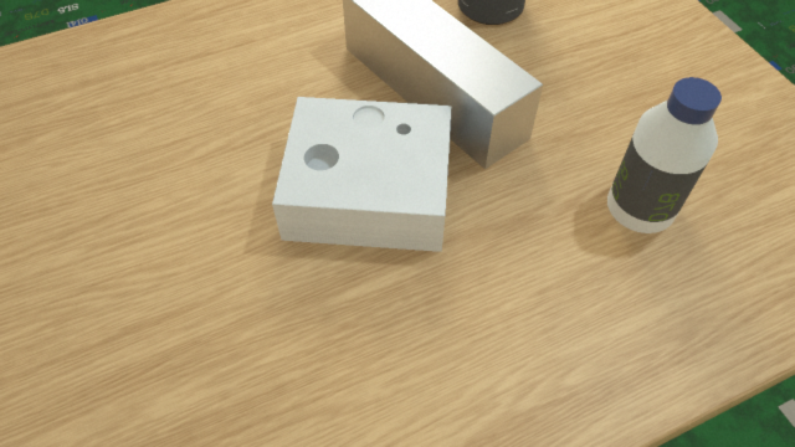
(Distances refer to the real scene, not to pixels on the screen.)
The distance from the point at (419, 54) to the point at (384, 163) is 10 cm.
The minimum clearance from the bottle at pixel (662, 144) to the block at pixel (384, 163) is 13 cm.
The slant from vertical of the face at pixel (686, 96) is 89 degrees.
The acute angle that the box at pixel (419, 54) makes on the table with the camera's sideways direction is 51 degrees.
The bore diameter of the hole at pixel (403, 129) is 1 cm.
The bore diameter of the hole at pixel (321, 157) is 3 cm.
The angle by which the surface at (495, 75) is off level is 0 degrees.
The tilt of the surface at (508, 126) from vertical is 0 degrees.
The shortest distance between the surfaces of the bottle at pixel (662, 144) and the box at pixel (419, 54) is 8 cm.
